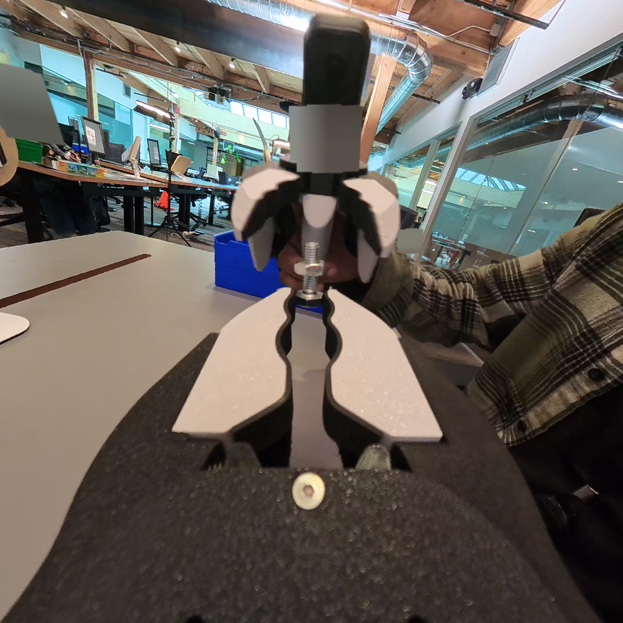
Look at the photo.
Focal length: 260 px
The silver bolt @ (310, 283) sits 12.7 centimetres from the camera.
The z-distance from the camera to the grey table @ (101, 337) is 31.5 centimetres.
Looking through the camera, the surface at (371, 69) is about 362.3 centimetres away.
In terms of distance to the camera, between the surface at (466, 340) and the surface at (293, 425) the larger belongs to the surface at (466, 340).
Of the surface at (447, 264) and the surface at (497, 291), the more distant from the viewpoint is the surface at (447, 264).
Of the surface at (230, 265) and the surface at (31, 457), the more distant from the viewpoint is the surface at (230, 265).
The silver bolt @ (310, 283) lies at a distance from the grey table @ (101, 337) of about 31.8 centimetres.
